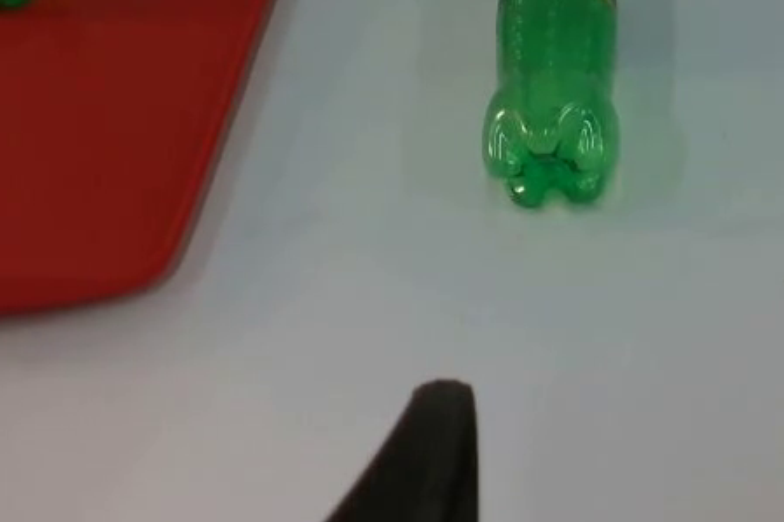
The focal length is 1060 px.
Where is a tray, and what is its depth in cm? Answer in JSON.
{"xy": [102, 88], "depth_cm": 56.7}
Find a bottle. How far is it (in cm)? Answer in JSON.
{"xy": [549, 119], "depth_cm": 45.9}
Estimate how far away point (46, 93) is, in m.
0.569
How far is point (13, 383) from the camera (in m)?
0.456
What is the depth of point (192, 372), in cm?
45.1
